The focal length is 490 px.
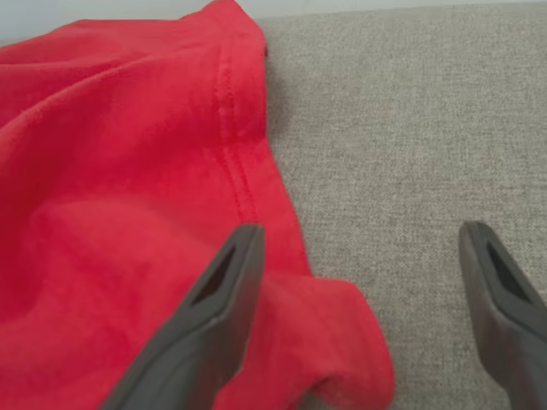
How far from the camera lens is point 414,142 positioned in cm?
16.4

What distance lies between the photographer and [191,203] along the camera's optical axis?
0.537ft

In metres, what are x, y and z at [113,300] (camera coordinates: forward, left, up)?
(0.140, 0.041, -0.025)

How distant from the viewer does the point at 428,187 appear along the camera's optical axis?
148 mm

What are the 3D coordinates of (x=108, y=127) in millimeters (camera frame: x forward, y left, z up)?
(175, 53, 26)

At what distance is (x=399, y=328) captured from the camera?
0.391 ft

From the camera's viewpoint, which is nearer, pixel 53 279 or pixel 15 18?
pixel 53 279

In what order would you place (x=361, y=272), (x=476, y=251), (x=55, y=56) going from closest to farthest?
(x=476, y=251) → (x=361, y=272) → (x=55, y=56)

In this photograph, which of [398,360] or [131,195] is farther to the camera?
[131,195]

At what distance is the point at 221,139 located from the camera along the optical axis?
0.575 ft

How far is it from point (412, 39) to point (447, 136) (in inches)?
2.91

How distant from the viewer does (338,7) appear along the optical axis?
0.420 metres

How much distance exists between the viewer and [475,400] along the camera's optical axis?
0.104 meters

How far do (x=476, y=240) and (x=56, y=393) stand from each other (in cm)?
10.7

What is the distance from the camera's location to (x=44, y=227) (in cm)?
16.1

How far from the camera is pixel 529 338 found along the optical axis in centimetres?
7.1

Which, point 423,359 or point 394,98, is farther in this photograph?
point 394,98

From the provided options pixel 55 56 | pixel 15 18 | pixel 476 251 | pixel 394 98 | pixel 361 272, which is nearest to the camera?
pixel 476 251

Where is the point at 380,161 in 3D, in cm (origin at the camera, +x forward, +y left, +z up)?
(16.0, -3.5, 1.4)

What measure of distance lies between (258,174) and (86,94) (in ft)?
0.202

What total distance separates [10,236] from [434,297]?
0.121 meters

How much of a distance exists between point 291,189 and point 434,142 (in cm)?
5.2

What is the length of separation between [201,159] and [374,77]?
78 millimetres
